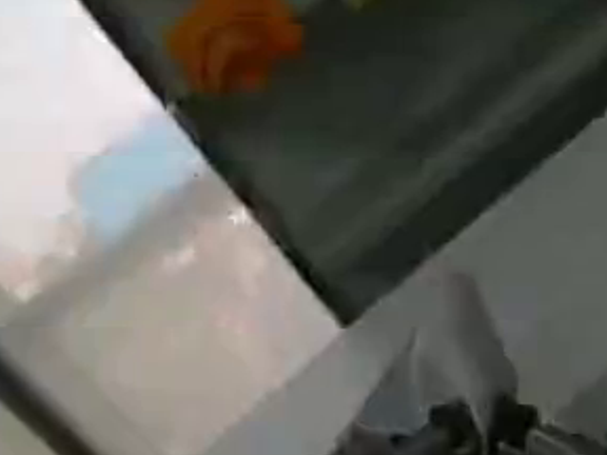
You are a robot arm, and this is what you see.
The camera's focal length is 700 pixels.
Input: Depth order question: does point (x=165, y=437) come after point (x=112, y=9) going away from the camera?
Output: Yes
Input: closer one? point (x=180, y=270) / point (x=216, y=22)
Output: Closer: point (x=216, y=22)
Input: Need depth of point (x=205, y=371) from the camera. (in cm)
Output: 177 cm, roughly.
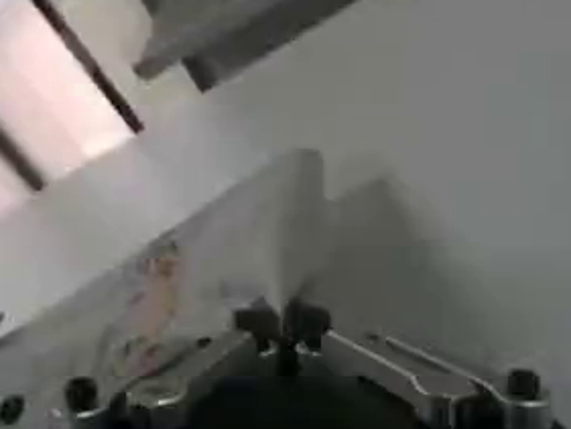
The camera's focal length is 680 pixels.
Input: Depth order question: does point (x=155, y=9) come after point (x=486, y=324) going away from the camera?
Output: Yes
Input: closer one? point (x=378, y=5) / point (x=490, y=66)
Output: Closer: point (x=490, y=66)
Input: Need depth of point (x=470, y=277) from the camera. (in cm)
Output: 26 cm, roughly.
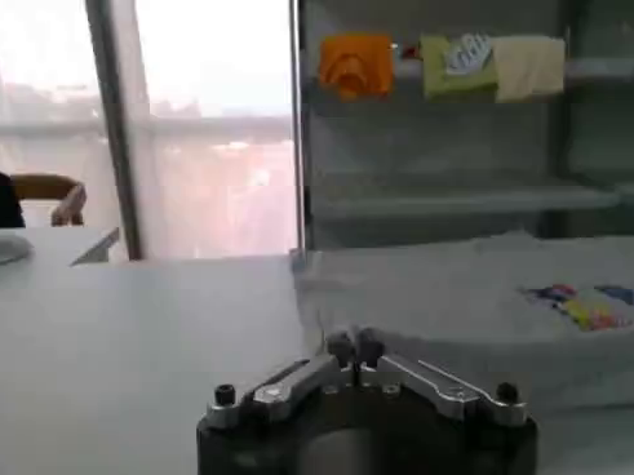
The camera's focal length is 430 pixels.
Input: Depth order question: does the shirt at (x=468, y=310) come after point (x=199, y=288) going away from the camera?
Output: No
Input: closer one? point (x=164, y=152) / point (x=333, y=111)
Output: Closer: point (x=333, y=111)
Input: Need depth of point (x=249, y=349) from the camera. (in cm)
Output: 39 cm, roughly.
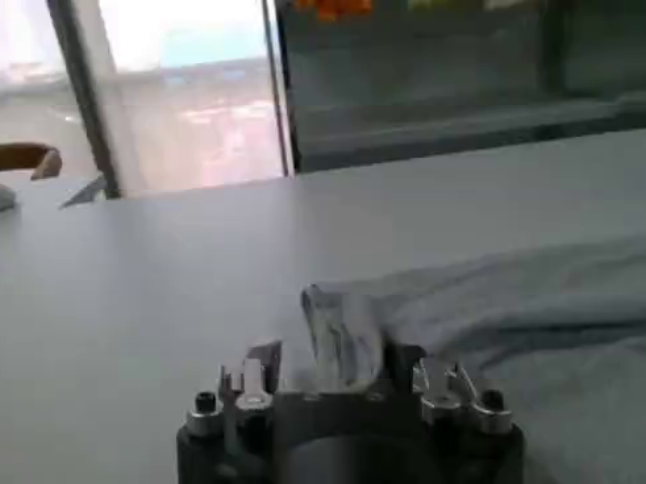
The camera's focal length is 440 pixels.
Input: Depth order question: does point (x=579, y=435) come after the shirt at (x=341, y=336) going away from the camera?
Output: No
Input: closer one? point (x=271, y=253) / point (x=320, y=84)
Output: Closer: point (x=271, y=253)
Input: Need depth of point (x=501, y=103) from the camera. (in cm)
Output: 134 cm, roughly.
